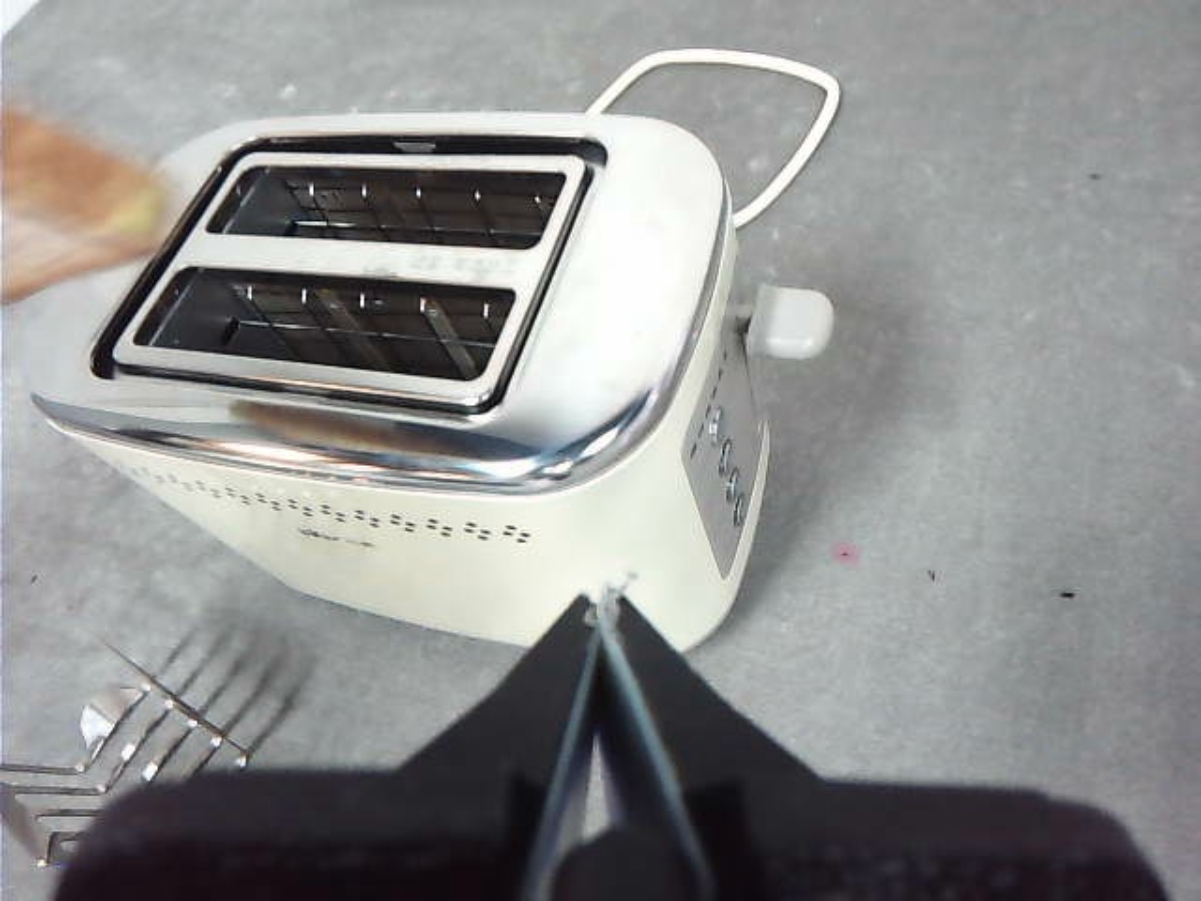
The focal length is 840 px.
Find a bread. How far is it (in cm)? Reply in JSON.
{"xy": [64, 214], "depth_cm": 20.1}
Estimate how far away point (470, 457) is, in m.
0.243
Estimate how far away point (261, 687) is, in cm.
43.4
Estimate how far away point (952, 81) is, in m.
0.536
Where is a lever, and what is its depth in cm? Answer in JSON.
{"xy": [789, 321], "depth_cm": 30.7}
